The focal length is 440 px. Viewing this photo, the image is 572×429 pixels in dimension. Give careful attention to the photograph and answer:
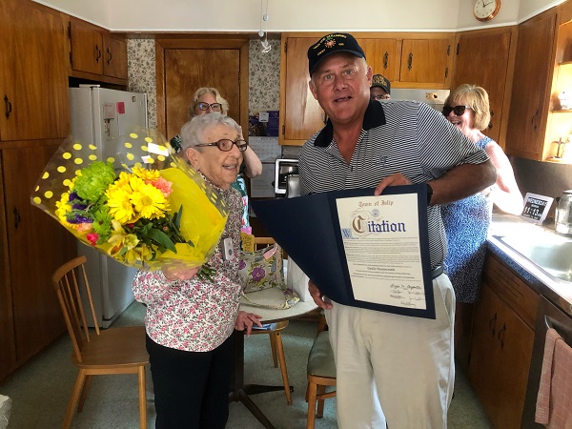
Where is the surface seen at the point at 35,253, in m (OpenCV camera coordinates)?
(-1.58, 0.24, 2.81)

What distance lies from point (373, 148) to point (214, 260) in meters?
0.60

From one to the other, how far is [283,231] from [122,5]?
307 cm

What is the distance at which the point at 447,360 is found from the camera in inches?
53.3

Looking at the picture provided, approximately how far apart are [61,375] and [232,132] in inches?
82.9

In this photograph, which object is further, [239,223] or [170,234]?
[239,223]

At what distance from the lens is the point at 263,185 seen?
3975 millimetres

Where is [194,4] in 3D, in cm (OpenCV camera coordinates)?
(-72, -165, 348)

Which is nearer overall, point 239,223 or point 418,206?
point 418,206

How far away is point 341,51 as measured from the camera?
133cm

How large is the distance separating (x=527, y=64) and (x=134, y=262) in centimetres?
276

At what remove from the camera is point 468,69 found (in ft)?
10.6

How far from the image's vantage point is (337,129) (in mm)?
1424

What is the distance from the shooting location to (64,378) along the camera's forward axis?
2.67 m

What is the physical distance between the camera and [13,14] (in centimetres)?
250

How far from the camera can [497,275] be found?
2266 millimetres

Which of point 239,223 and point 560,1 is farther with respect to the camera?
point 560,1

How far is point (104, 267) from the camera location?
3221 millimetres

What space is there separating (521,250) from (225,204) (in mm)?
1698

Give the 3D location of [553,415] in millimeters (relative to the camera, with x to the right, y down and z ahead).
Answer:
(920, 690, 1530)

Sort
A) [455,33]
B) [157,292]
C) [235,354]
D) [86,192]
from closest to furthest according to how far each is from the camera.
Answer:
[86,192] < [157,292] < [235,354] < [455,33]

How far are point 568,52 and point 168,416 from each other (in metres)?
2.61

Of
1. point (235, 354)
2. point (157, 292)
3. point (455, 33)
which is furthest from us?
point (455, 33)
